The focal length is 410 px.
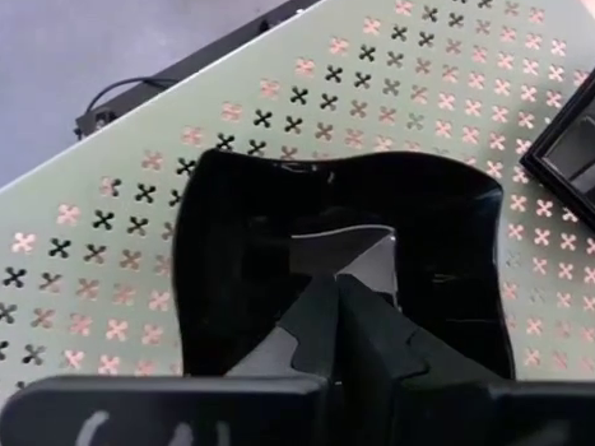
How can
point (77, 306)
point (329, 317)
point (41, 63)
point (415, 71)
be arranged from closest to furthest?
1. point (329, 317)
2. point (77, 306)
3. point (415, 71)
4. point (41, 63)

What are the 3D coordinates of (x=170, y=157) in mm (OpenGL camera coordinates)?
(-44, 22, -142)

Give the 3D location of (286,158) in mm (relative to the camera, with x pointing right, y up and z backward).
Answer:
(-4, 23, -148)

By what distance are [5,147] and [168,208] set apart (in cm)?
121.7

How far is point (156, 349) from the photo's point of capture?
13.6cm

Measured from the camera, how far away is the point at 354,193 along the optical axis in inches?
5.75

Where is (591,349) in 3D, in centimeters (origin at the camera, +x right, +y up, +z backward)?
(10.9, -4.7, -15.0)

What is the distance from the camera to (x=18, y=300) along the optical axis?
0.432 feet

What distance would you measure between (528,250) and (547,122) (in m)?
0.053

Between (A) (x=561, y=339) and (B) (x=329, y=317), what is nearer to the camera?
(B) (x=329, y=317)

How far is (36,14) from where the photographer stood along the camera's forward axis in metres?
1.151

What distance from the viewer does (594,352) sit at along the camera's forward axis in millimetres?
150

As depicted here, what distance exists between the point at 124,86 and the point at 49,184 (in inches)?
24.50

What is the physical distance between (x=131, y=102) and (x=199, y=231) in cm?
61.4

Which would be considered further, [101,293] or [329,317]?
[101,293]

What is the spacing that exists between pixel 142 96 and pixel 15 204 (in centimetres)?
59.4

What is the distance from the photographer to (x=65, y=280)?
0.134 m

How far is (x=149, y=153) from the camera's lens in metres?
0.141

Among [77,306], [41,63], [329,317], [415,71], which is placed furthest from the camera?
[41,63]

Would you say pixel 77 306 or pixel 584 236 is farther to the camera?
pixel 584 236

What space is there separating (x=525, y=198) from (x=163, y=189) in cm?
13.5

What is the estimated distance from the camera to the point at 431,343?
0.069 m

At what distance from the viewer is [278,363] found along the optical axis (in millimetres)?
61
